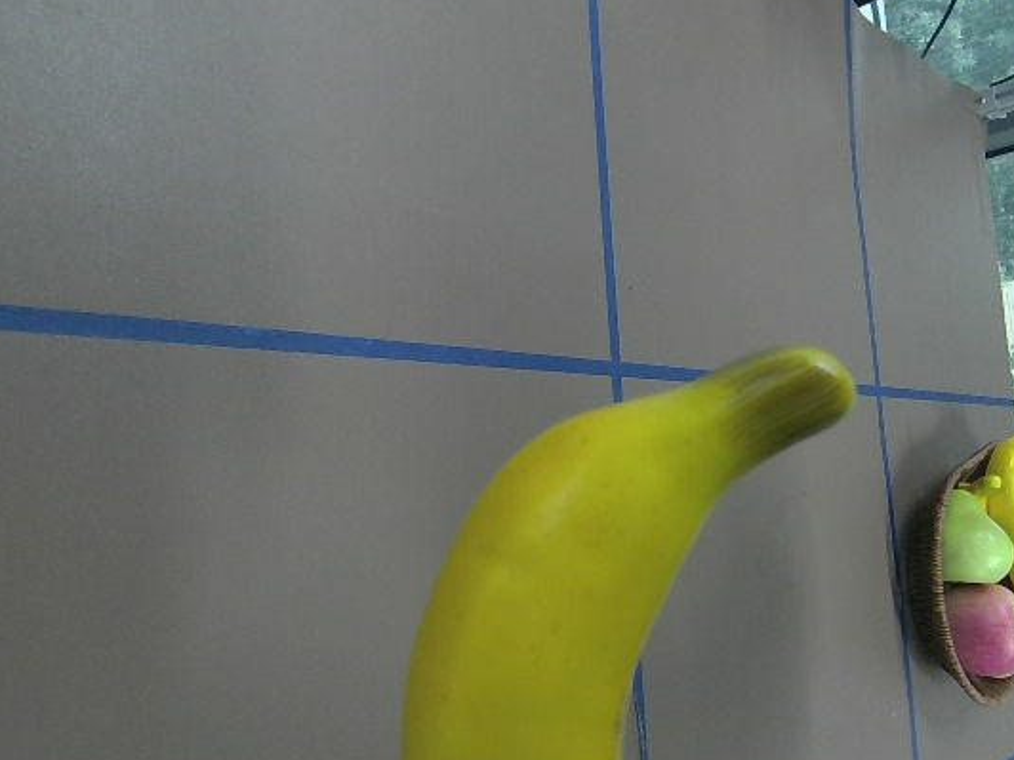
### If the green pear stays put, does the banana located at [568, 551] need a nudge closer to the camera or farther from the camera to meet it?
farther

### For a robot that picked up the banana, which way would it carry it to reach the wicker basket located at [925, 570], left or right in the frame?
right

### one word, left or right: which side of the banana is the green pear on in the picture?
right

